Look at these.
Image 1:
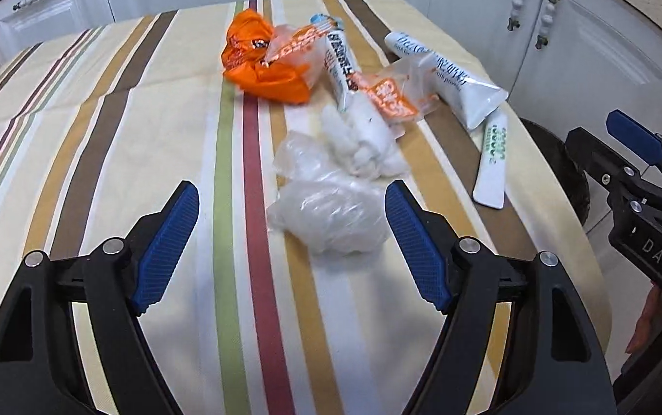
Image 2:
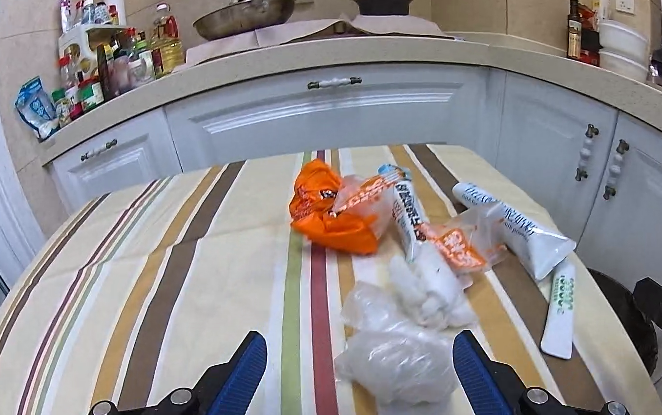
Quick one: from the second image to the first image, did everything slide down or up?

Up

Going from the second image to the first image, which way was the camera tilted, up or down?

Down

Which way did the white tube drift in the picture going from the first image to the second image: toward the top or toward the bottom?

Toward the bottom

